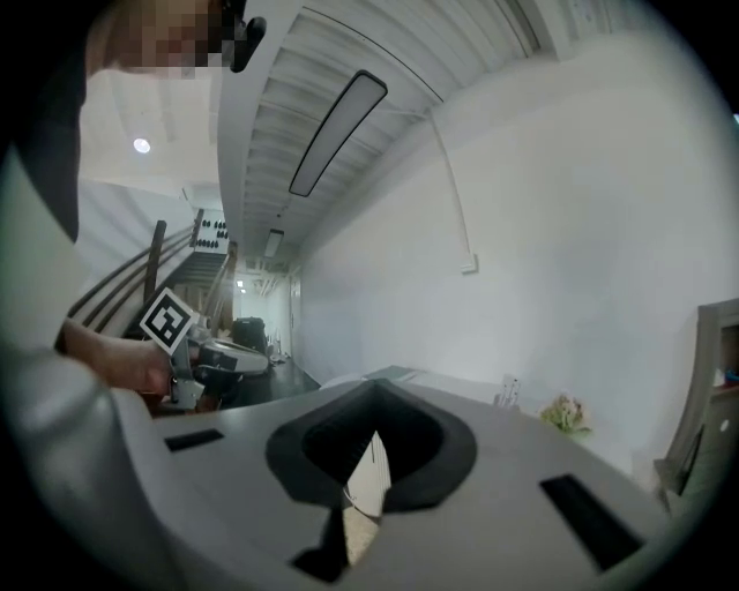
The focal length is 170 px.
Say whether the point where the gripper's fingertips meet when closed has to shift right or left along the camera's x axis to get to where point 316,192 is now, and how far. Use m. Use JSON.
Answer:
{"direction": "left", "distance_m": 0.690}

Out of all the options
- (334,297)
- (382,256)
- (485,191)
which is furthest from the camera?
(334,297)

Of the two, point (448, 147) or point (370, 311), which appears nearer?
point (448, 147)

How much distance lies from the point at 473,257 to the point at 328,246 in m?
1.874

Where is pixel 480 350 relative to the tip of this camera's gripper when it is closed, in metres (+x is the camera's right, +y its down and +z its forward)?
(0.504, 0.209, 0.593)

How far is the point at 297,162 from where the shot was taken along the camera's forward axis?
145.8 cm

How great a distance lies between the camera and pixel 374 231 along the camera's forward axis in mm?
1411

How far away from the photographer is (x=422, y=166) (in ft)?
3.273

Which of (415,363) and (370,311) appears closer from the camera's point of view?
(415,363)

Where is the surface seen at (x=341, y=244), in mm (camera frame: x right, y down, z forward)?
(-353, -556, 1910)

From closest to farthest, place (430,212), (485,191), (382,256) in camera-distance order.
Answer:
(485,191), (430,212), (382,256)

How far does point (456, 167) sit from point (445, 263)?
21.92 inches

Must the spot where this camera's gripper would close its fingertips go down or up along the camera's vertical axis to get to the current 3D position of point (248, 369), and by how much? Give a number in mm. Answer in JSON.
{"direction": "down", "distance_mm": 49}

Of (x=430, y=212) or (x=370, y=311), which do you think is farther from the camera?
(x=370, y=311)

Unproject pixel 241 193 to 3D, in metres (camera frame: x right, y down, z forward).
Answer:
(-1.642, -1.258, 1.707)

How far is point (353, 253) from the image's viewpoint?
1673 mm

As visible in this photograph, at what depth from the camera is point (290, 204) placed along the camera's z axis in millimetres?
2122

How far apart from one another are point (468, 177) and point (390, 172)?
73.3 centimetres

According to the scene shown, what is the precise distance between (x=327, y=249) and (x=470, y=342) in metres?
2.002

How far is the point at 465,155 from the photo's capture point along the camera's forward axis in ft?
2.411

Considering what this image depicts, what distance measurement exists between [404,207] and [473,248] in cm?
61.0

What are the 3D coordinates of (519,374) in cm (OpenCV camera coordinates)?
(59.6, 33.2, 54.4)

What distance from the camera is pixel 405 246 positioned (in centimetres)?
112.1

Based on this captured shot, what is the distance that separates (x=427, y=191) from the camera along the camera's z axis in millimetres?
968

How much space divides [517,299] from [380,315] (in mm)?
913

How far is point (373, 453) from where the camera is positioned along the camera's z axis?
1.182 ft

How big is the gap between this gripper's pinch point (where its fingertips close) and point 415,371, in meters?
0.944
